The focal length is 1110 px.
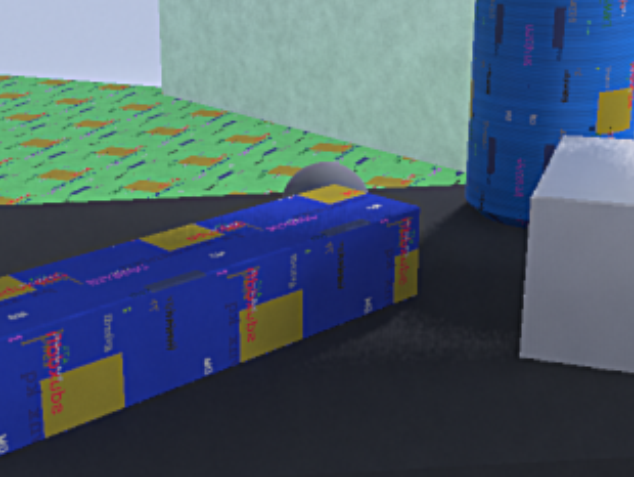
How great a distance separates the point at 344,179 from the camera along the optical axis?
0.48m

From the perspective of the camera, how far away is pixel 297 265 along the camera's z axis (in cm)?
39.7

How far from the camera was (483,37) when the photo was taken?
1.712ft

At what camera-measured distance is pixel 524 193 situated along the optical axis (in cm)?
52.4

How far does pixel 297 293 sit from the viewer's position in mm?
401
